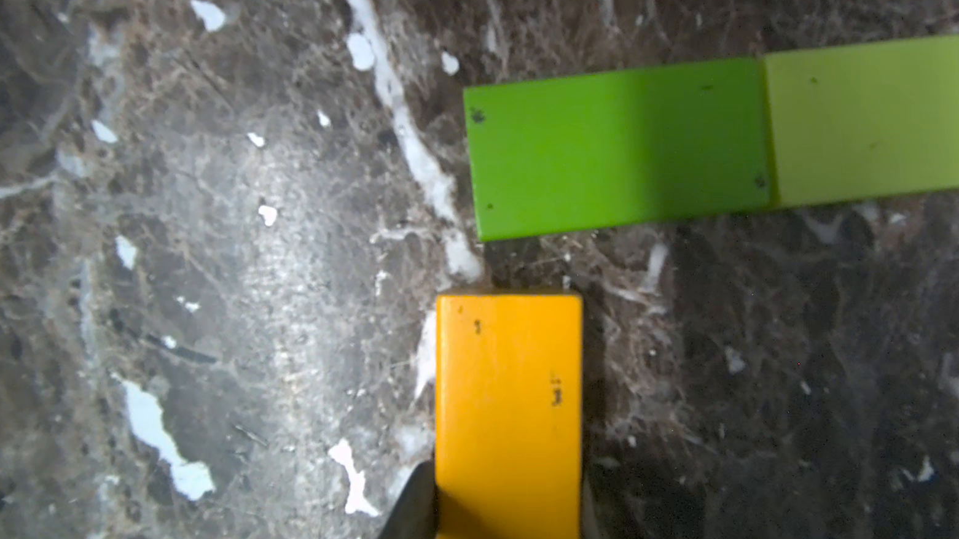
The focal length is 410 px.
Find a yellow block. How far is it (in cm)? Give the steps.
Position in the image: (508, 379)
Endpoints: (435, 449), (582, 450)
Span in pixels = √((582 - 435)² + (450 - 449)²) = 147 px
True span ≈ 2.9 cm
Depth = focal length · true span / span in pixels = 410 · 2.9 / 147 = 8.1 cm
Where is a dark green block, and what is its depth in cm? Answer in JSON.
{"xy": [615, 149], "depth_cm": 8.4}
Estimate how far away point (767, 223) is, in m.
0.099
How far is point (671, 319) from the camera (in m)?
0.099
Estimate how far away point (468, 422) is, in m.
0.082
